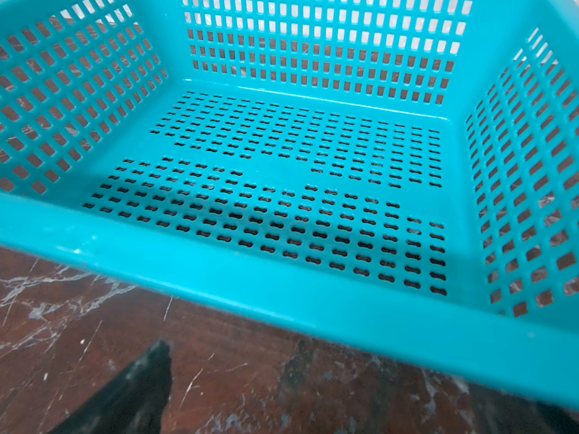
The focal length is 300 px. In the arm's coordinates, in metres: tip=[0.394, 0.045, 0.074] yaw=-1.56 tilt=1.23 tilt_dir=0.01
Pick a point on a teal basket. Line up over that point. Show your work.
Teal basket: at (384, 159)
Where the gripper would land: (311, 356)
Error right in the picture ≈ 0.061 m
Error up in the picture ≈ 0.154 m
Picture right, in the arm's axes = (cos(yaw), sin(yaw)) = (cos(-1.56), sin(-1.56)) = (0.011, -1.000)
Picture up, in the arm's axes = (-sin(yaw), cos(yaw)) = (1.000, 0.011)
Move = error right · picture right + error up · picture up = 0.061 · (0.011, -1.000) + 0.154 · (1.000, 0.011) = (0.155, -0.059) m
New position = tip + move = (0.394, 0.045) + (0.155, -0.059) = (0.549, -0.014) m
Distance to move = √(0.155² + (-0.059)²) = 0.166 m
Lined up to begin with (within 0.02 m)? 0.166 ≥ 0.02, so no
